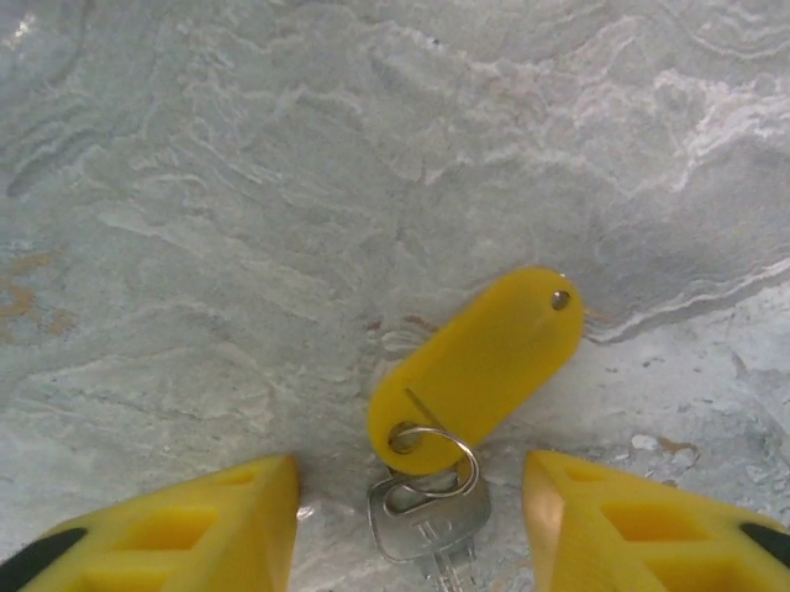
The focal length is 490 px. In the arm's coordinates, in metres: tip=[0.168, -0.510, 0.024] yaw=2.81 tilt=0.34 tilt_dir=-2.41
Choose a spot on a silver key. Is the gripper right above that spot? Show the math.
Silver key: pixel (426, 523)
Where the gripper would land: (407, 478)
Gap right in the image ≈ 0.005 m
Gap up in the image ≈ -0.013 m
Image right, in the arm's axes = (cos(yaw), sin(yaw)) = (cos(2.81), sin(2.81)) = (-0.946, 0.326)
Image up, in the arm's axes = (-sin(yaw), cos(yaw)) = (-0.326, -0.946)
Move = gap right · image right + gap up · image up = 0.005 · (-0.946, 0.326) + (-0.013) · (-0.326, -0.946) = (0.000, 0.014) m
Target = tip + move = (0.168, -0.510) + (0.000, 0.014) = (0.168, -0.496) m
Distance to move = √(0.000² + 0.014²) = 0.014 m
Lined up (within 0.02 m)? 0.014 < 0.02, so yes
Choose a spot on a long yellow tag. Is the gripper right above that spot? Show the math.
Long yellow tag: pixel (482, 364)
Where the gripper would land: (407, 478)
Gap right in the image ≈ 0.015 m
Gap up in the image ≈ 0.022 m
Image right, in the arm's axes = (cos(yaw), sin(yaw)) = (cos(2.81), sin(2.81)) = (-0.946, 0.326)
Image up, in the arm's axes = (-sin(yaw), cos(yaw)) = (-0.326, -0.946)
Move = gap right · image right + gap up · image up = 0.015 · (-0.946, 0.326) + 0.022 · (-0.326, -0.946) = (-0.021, -0.016) m
Target = tip + move = (0.168, -0.510) + (-0.021, -0.016) = (0.147, -0.526) m
Distance to move = √((-0.021)² + (-0.016)²) = 0.026 m
Lined up (within 0.02 m)? 0.026 ≥ 0.02, so no
